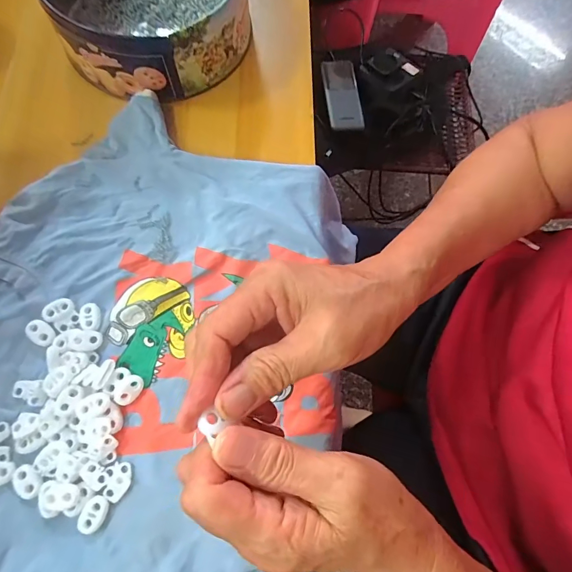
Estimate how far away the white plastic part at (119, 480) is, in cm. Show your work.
Endpoints: (116, 462), (113, 504)
Actual size ≈ 2.9 cm
Size in the image = √((116 − 113)² + (504 − 462)²) = 42 px
Focal length ≈ 380 px
Distance from the camera = focal length × actual size / size in the image = 380 × 2.9 / 42 = 26.2 cm
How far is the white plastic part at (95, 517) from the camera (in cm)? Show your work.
Endpoints: (101, 495), (83, 534)
Actual size ≈ 2.9 cm
Size in the image = √((101 − 83)² + (534 − 495)²) = 43 px
Distance from the camera = focal length × actual size / size in the image = 380 × 2.9 / 43 = 25.6 cm
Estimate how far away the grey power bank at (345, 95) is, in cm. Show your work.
Endpoints: (335, 60), (348, 131)
Actual size ≈ 11.1 cm
Size in the image = √((348 − 335)² + (131 − 60)²) = 72 px
Distance from the camera = focal length × actual size / size in the image = 380 × 11.1 / 72 = 58.6 cm
